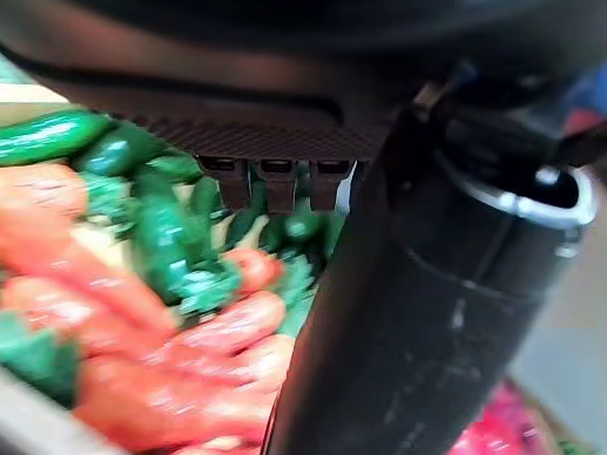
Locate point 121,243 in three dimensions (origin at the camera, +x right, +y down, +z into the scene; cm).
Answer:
(-13.4, 1.2, 26.8)

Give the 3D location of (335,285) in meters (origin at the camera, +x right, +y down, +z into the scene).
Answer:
(0.006, 0.011, 0.064)

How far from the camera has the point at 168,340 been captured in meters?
0.214

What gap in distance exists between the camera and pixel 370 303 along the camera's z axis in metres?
0.057

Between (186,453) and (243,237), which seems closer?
(186,453)

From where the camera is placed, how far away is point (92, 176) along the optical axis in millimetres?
286

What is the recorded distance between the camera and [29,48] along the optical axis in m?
0.053

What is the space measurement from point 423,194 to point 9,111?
301 mm

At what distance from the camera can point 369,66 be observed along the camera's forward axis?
49 mm

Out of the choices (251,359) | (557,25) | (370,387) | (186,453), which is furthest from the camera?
(251,359)

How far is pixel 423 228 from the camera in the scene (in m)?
0.050

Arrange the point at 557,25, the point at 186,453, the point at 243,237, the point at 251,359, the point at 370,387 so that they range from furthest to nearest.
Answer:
1. the point at 243,237
2. the point at 251,359
3. the point at 186,453
4. the point at 370,387
5. the point at 557,25

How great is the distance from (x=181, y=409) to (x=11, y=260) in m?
0.113

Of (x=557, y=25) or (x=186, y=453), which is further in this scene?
(x=186, y=453)

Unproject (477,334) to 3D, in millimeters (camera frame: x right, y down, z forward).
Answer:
(27, 16, 53)

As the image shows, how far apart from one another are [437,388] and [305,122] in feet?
0.168

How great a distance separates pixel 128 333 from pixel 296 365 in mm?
156

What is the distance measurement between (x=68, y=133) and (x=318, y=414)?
0.965 feet

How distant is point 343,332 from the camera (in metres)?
0.062

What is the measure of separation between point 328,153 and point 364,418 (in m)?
0.056

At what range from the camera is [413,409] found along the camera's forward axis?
2.47 inches

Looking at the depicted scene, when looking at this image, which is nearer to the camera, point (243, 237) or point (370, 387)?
point (370, 387)

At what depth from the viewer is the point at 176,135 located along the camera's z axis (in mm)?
77
